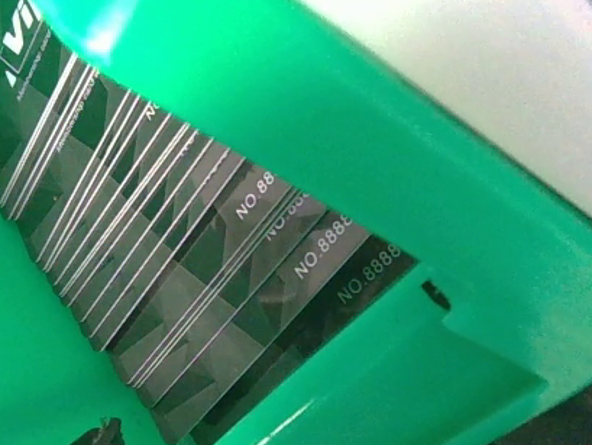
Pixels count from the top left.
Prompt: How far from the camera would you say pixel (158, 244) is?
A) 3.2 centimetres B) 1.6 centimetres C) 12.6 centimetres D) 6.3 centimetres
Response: C)

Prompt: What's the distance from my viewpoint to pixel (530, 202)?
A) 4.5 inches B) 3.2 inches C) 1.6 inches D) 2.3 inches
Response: C)

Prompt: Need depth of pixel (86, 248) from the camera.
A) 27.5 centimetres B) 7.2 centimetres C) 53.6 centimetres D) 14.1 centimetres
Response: D)

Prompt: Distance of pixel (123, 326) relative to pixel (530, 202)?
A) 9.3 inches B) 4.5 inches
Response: B)

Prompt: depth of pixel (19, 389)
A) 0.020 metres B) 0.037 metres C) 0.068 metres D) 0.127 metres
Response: D)

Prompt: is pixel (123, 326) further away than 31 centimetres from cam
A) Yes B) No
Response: B)

